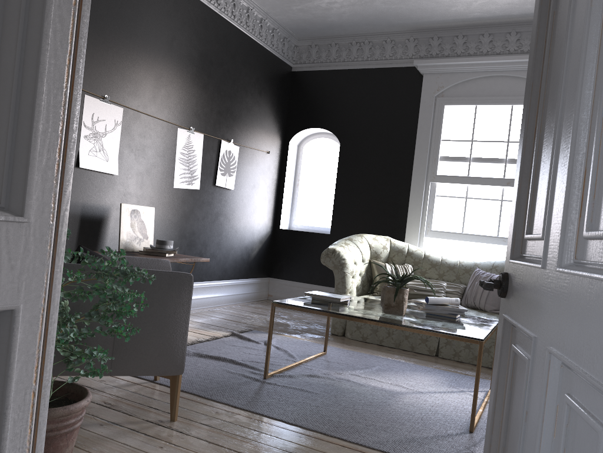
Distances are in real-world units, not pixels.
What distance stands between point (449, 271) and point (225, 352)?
117 inches

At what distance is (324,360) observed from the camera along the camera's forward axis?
14.7 ft

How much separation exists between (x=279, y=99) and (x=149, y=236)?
3.47 meters

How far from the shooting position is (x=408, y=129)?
7.08 m

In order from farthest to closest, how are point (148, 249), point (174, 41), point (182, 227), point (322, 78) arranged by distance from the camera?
1. point (322, 78)
2. point (182, 227)
3. point (174, 41)
4. point (148, 249)

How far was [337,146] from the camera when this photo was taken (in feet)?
25.9

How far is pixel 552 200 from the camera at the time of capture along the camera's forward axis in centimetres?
119

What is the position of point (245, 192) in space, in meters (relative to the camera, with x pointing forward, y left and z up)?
(7.11, 0.76, 0.60)

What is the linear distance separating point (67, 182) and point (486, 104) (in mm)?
6349

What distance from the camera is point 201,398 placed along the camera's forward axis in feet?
10.5

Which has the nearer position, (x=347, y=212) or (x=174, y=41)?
(x=174, y=41)

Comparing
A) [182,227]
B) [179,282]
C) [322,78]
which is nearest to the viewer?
[179,282]

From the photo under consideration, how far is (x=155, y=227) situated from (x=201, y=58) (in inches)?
79.5

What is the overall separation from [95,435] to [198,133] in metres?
4.17

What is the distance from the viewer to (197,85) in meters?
5.97

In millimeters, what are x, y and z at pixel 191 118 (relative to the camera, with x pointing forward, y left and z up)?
(5935, 1248, 1340)

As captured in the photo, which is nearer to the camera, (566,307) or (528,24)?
(566,307)

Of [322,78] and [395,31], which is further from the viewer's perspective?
[322,78]

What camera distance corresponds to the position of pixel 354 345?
5.26 m

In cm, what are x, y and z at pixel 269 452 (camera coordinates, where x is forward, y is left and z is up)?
(253, 16, -104)

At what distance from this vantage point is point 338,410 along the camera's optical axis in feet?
10.6

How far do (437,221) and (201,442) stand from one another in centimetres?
498

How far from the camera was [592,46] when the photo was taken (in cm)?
106
